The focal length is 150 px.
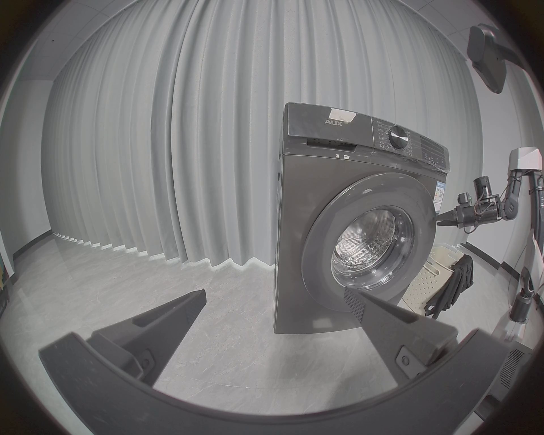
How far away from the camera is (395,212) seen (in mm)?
360

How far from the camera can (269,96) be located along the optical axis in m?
0.671

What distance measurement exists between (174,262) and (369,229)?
1273 mm

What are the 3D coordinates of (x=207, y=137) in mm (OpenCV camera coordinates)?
(-372, -462, 755)

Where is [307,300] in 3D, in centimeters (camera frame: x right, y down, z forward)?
(12.5, 28.9, 46.3)

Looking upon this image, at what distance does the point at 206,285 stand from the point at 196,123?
0.984 m

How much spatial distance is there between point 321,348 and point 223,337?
0.434 m

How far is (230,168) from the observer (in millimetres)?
818

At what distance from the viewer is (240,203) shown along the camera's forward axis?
89.1 centimetres

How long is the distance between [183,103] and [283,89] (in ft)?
1.983

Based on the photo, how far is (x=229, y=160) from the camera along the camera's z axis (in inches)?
31.66

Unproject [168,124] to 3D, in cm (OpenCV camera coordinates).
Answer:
(-61.3, -55.4, 67.5)

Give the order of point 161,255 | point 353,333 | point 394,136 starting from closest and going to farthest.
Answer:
point 394,136 → point 353,333 → point 161,255

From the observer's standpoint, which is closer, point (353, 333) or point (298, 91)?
point (353, 333)

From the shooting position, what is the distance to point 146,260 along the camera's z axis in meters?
0.963

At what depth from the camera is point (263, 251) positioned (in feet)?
3.279

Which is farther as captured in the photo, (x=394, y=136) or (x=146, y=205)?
(x=146, y=205)

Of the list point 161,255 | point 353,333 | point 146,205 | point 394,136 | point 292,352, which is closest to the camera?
point 394,136

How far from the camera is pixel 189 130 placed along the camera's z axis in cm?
74.1

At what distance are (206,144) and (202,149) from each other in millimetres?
38

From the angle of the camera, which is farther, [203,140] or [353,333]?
[203,140]

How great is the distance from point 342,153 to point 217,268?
1.020m

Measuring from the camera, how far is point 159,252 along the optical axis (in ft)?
3.320
